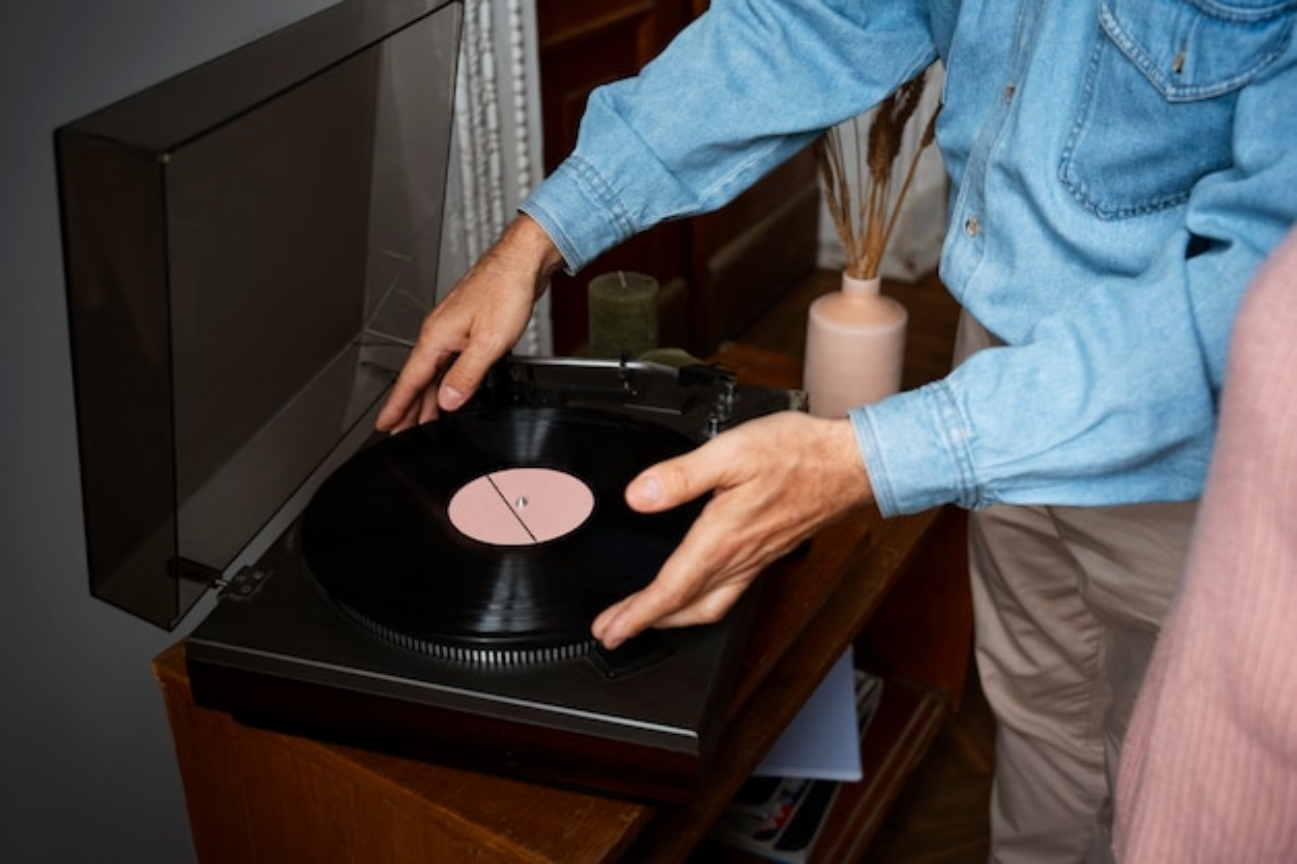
Prompt: open gripper how much for the shirt cuff at pixel (916, 450)?
(a) 0.03 m
(b) 0.08 m
(c) 0.12 m
(d) 0.05 m
Response: (b)

Prompt: With the gripper opened to 0.06 m, will the pink ceramic vase at pixel (852, 347) fit between the fingers?
(a) No
(b) Yes
Response: (a)

Prompt: How much jaw opening does the green candle at pixel (622, 315) require?
(a) 0.03 m
(b) 0.06 m
Response: (b)

Prompt: Actual length of the vinyl record at pixel (483, 552), please.
(a) 0.30 m
(b) 0.15 m
Response: (a)

